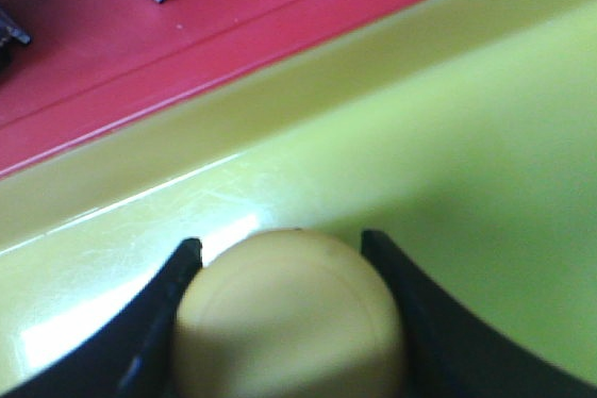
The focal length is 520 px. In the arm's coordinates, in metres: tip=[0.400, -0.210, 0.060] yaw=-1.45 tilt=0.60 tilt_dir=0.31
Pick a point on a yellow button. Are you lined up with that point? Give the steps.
Yellow button: pixel (289, 321)
Going straight down, the gripper lands at: (291, 277)
Error right in the image ≈ 0.004 m
Error up in the image ≈ -0.006 m
Image right, in the arm's axes = (cos(yaw), sin(yaw)) = (cos(-1.45), sin(-1.45)) = (0.121, -0.993)
Image up, in the arm's axes = (-sin(yaw), cos(yaw)) = (0.993, 0.121)
Move = error right × image right + error up × image up = 0.004 × (0.121, -0.993) + (-0.006) × (0.993, 0.121) = (-0.005, -0.005) m
Target = tip + move = (0.400, -0.210) + (-0.005, -0.005) = (0.395, -0.215) m
Distance to move = √((-0.005)² + (-0.005)²) = 0.007 m
Lined up (within 0.02 m)? 0.007 < 0.02, so yes
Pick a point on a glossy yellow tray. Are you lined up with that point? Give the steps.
Glossy yellow tray: pixel (461, 146)
Going straight down, the gripper lands at: (291, 277)
Error right in the image ≈ 0.048 m
Error up in the image ≈ 0.037 m
Image right, in the arm's axes = (cos(yaw), sin(yaw)) = (cos(-1.45), sin(-1.45)) = (0.121, -0.993)
Image up, in the arm's axes = (-sin(yaw), cos(yaw)) = (0.993, 0.121)
Move = error right × image right + error up × image up = 0.048 × (0.121, -0.993) + 0.037 × (0.993, 0.121) = (0.043, -0.043) m
Target = tip + move = (0.400, -0.210) + (0.043, -0.043) = (0.443, -0.253) m
Distance to move = √(0.043² + (-0.043)²) = 0.061 m
Lined up (within 0.02 m)? 0.061 ≥ 0.02, so no
